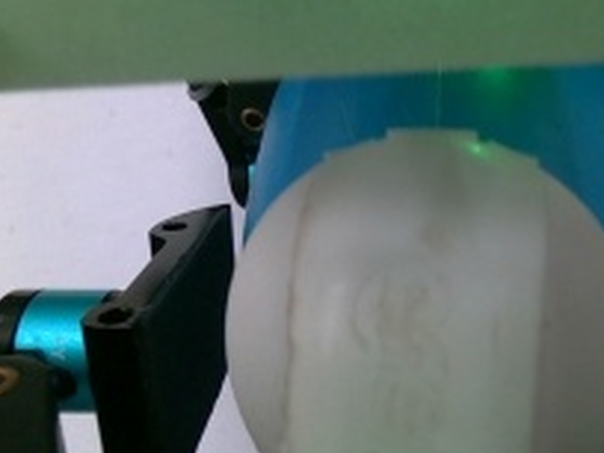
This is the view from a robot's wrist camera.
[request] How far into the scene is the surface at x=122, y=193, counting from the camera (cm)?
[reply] 37.5 cm.
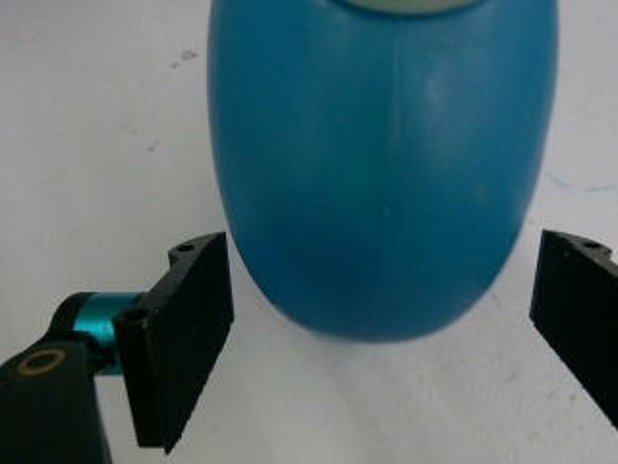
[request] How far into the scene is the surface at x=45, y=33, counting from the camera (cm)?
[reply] 25.7 cm.
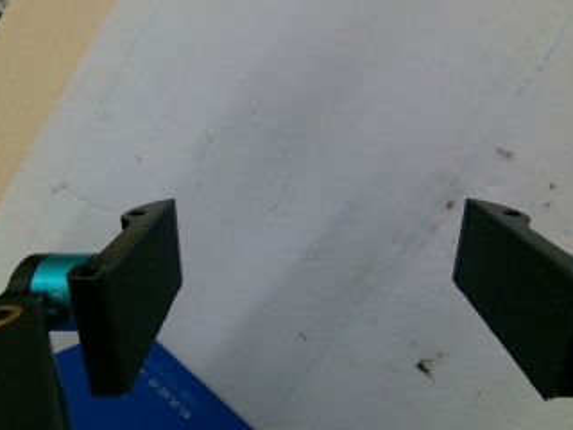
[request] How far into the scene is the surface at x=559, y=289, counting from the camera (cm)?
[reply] 7.0 cm.
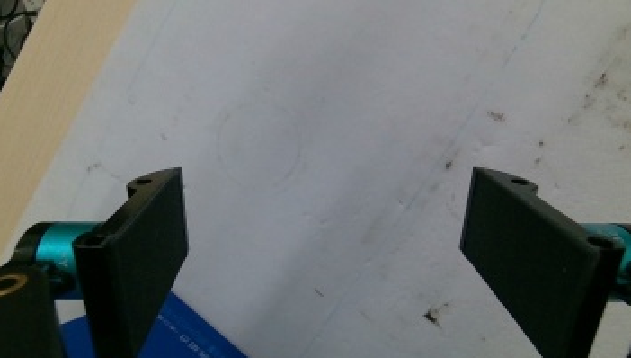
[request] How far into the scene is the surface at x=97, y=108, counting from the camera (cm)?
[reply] 24.4 cm.
